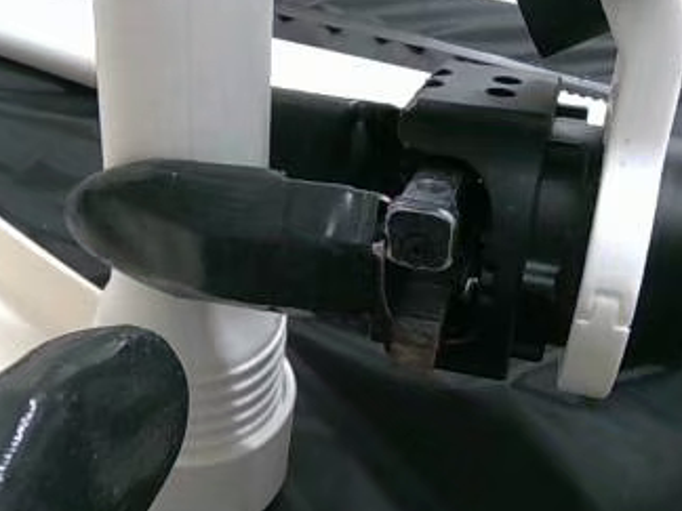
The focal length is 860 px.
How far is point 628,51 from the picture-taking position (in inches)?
5.70

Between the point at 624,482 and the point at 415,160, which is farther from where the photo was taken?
the point at 624,482

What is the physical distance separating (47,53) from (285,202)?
30.7cm

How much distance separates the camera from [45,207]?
31.4cm

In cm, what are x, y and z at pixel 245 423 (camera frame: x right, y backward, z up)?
(-2.2, -19.3, -3.8)

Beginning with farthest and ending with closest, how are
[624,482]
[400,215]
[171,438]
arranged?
[624,482], [400,215], [171,438]

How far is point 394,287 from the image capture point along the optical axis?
14.4cm

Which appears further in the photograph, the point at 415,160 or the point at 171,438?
the point at 415,160

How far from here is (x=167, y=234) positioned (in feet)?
0.486

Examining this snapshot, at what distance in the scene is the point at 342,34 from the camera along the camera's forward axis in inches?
18.74

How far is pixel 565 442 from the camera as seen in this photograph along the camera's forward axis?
0.775 feet

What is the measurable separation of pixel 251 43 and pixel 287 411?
92mm

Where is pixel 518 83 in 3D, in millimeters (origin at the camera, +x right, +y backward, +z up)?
(35, -170, 34)

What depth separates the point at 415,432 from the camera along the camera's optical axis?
237 millimetres

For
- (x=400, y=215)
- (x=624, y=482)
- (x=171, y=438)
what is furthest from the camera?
(x=624, y=482)

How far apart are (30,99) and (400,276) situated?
298 millimetres

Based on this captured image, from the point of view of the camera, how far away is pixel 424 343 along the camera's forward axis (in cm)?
15.2

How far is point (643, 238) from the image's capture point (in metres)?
0.144

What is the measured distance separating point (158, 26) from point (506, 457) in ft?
0.481

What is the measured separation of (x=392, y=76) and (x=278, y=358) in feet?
0.666

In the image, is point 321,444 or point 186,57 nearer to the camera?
point 186,57

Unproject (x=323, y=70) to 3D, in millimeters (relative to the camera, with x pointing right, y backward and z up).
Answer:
(-8, -376, 80)
